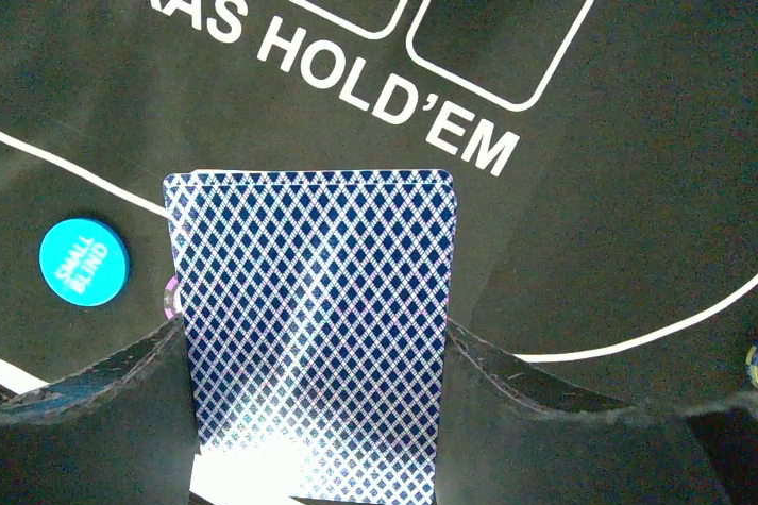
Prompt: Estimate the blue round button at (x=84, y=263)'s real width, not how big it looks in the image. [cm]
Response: Around 5.1 centimeters across.

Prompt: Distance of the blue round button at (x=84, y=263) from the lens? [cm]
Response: 25.4 centimeters or so.

